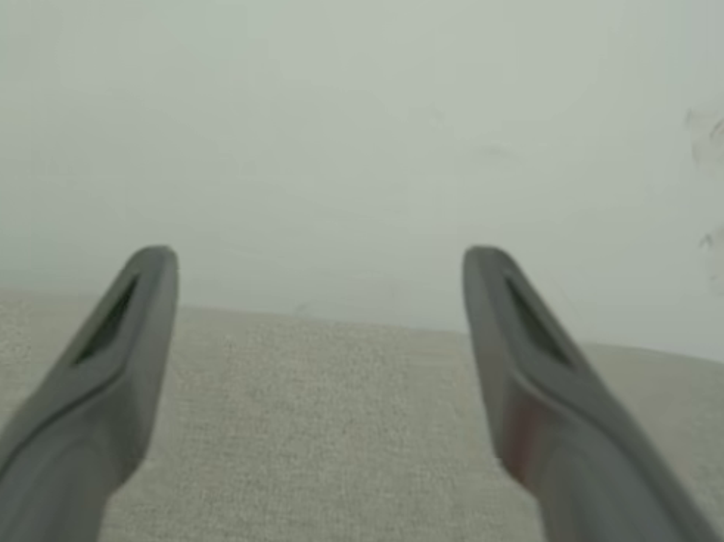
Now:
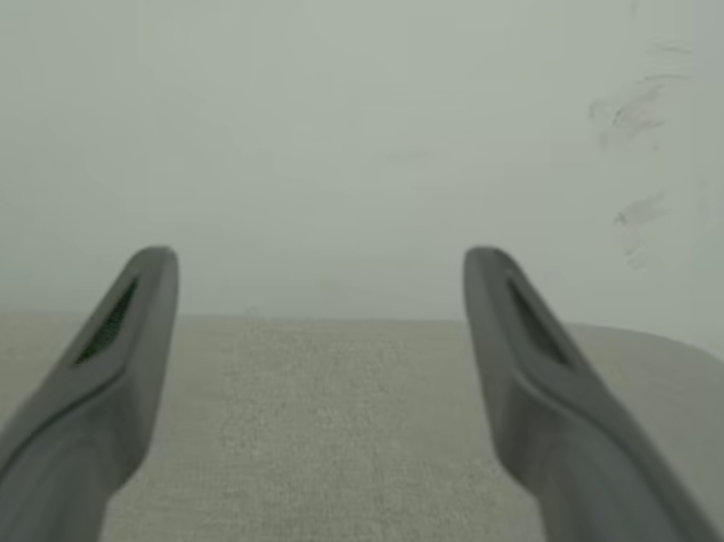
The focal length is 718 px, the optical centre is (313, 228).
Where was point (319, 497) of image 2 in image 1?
[392, 532]
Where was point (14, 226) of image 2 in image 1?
[66, 206]
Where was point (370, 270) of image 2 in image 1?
[434, 277]
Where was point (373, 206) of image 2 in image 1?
[443, 210]
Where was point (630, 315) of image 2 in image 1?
[709, 344]
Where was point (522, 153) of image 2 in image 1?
[608, 163]
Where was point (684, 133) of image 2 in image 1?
out of view
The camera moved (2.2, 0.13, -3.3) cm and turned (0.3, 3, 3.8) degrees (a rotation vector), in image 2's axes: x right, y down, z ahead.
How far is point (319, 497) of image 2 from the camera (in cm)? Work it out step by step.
Match in image 1: (392, 532)
Lens distortion: small
With the camera's turn undone = (392, 532) rotated by (-0.3, -3, -3.8) degrees = (374, 530)
Disparity in x = 374 - 319 = 55 px
Pixels from centre = 374 - 313 = 61 px
Depth = (focal length × move right - pixels from centre × move ahead) / disparity = (718 × 2.2 - 61 × (-3.3)) / 55 = (1579.6 - (-201.3)) / 55 = 1780.9 / 55 = 32.4 cm
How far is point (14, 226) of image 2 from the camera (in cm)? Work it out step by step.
Match in image 1: (66, 206)
Lens distortion: small
With the camera's turn undone = (66, 206) rotated by (-0.3, -3, -3.8) degrees = (22, 227)
Disparity in x = 22 - 14 = 8 px, too small to triangulate
Depth by eye ≈ 62.7 cm
